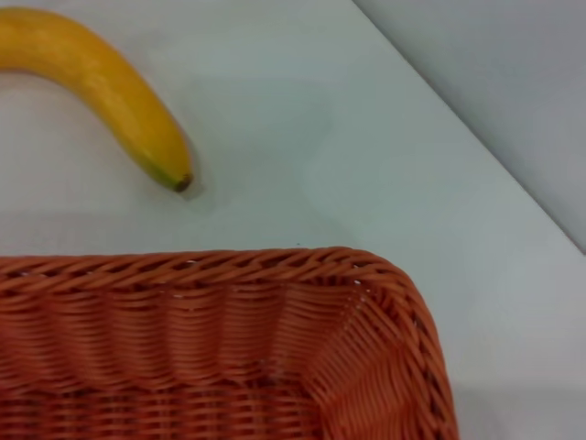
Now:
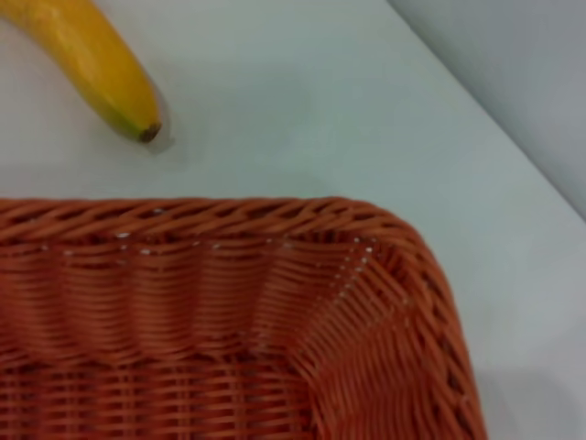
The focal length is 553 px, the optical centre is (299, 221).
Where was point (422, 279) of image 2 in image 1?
[411, 318]
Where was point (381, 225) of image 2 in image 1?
[376, 271]
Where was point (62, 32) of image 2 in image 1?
[108, 101]
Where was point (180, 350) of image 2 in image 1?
[209, 376]
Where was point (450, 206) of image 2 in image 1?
[452, 242]
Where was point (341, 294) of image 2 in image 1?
[345, 328]
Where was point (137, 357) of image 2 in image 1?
[172, 382]
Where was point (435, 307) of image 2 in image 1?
[421, 343]
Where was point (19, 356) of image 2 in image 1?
[74, 381]
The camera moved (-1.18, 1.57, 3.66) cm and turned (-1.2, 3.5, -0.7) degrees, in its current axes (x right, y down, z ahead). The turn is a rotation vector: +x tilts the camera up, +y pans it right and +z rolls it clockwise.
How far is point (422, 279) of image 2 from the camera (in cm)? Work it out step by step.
In image 1: (411, 318)
Lens distortion: small
Without the rotation = (411, 318) rotated by (1.2, -3.5, 0.7) degrees = (375, 306)
Disparity in x = 375 − 422 = -47 px
Pixels from centre = 375 − 299 = 76 px
Depth = (focal length × move right − pixels from centre × move ahead) ÷ disparity = (553 × (-1.18) − 76 × 3.66) ÷ (-47) = (-652.54 − 278.16) ÷ (-47) = -930.7 ÷ (-47) = 19.8 cm
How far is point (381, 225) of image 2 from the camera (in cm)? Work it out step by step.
In image 1: (376, 271)
Lens distortion: small
Without the rotation = (376, 271) rotated by (1.2, -3.5, 0.7) degrees = (341, 260)
Disparity in x = 341 − 381 = -40 px
Pixels from centre = 341 − 299 = 42 px
Depth = (focal length × move right − pixels from centre × move ahead) ÷ disparity = (553 × (-1.18) − 42 × 3.66) ÷ (-40) = (-652.54 − 153.72) ÷ (-40) = -806.26 ÷ (-40) = 20.2 cm
